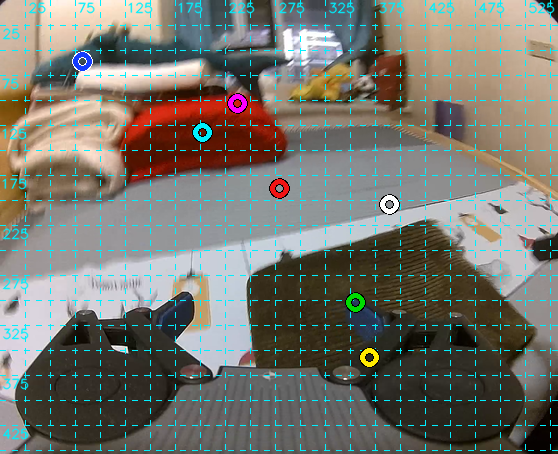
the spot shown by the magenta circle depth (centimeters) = 82.6
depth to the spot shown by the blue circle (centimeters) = 66.9
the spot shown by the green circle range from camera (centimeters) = 13.0
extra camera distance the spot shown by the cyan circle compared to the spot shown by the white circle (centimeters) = 19.3
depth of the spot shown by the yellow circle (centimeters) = 6.7
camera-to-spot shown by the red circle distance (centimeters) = 70.1
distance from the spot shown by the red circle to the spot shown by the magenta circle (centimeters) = 38.5
